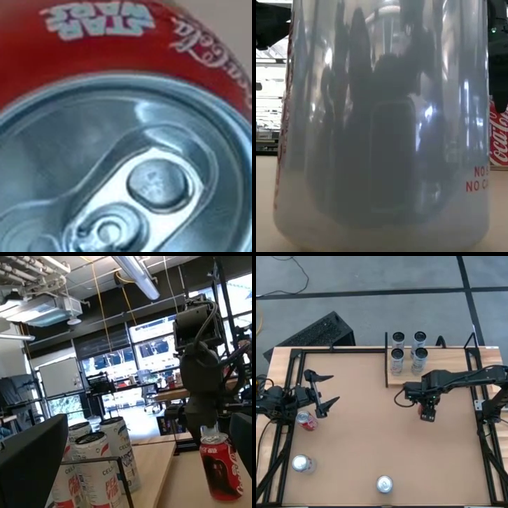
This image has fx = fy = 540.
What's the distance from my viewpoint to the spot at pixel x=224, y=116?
83 mm

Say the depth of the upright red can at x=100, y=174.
82 mm

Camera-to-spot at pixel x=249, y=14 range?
209 mm

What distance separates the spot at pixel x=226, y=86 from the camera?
84 mm

